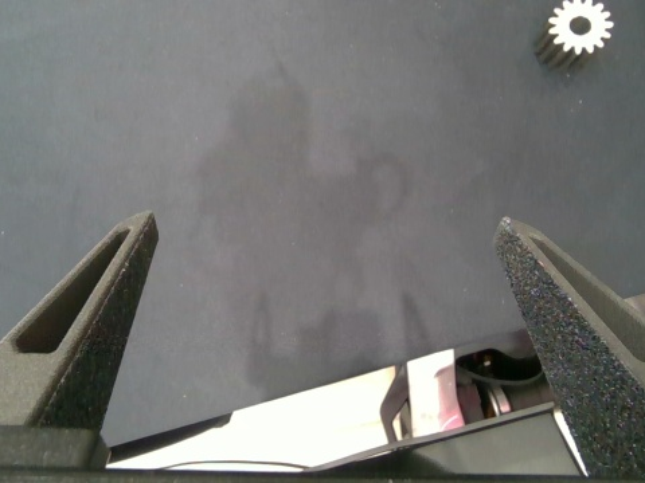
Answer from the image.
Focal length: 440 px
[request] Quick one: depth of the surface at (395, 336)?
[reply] 32.5 cm
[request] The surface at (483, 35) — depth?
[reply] 34.3 cm
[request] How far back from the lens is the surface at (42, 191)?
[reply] 33.8 cm
